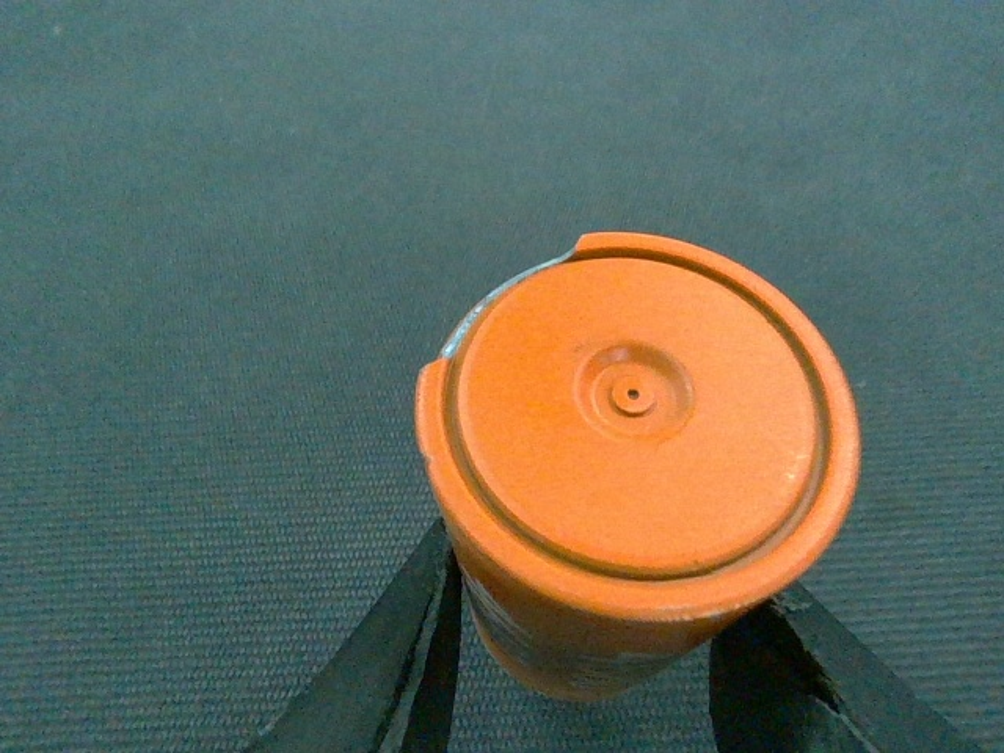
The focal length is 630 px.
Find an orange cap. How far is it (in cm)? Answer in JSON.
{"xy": [636, 416], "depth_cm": 6.4}
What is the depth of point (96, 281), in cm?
23.0
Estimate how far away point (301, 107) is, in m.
0.30
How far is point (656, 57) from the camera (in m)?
0.32
